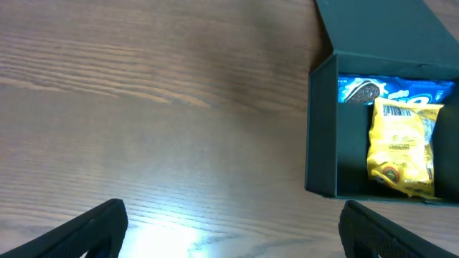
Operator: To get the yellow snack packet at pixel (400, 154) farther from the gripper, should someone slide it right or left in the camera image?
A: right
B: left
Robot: A
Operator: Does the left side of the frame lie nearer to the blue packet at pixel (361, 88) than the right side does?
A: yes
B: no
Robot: B
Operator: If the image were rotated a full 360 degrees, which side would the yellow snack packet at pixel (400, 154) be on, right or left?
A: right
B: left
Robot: A
